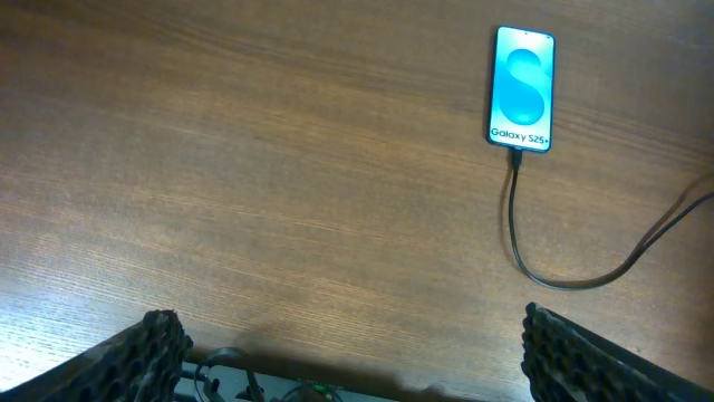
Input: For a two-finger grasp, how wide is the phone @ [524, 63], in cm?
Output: 7.4
